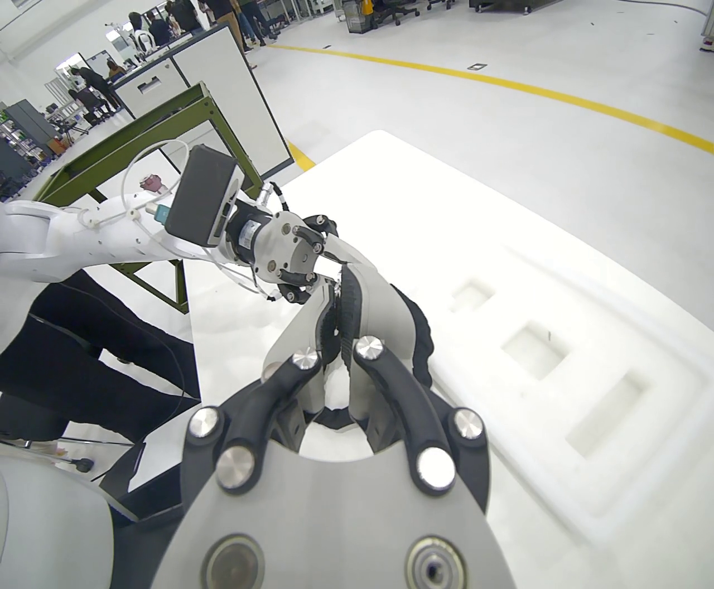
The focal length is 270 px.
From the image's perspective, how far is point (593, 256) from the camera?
34.3cm

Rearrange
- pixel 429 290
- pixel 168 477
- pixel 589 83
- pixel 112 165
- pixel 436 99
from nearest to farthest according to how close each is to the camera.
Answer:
pixel 429 290
pixel 168 477
pixel 112 165
pixel 589 83
pixel 436 99

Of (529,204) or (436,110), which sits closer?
(529,204)

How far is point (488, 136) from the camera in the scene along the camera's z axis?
1509 mm

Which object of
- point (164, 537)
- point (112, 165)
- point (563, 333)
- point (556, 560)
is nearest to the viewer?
point (556, 560)

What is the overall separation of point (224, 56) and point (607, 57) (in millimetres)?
2597

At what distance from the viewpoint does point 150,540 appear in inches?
21.89

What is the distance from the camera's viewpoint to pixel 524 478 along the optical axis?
243 millimetres

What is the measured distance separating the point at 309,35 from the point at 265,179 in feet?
16.24

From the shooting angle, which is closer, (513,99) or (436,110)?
(513,99)

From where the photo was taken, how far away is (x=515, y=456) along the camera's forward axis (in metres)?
0.25

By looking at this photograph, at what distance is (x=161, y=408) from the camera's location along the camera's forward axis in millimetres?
795

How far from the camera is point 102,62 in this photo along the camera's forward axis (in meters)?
4.21

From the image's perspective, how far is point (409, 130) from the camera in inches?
71.68

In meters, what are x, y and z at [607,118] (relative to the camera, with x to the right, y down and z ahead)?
(1.418, -0.914, 1.284)

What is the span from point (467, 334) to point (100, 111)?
6.76 metres

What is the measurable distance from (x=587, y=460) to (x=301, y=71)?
4705 millimetres

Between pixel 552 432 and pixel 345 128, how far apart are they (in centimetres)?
239.0

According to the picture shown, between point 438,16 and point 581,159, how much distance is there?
3.66 m

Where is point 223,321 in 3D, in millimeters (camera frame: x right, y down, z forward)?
(-232, 65, 515)

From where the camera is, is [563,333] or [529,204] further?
[529,204]

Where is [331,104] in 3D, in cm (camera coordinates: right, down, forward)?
(-12.5, -179.1, 254.4)

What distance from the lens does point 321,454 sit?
32.2 centimetres
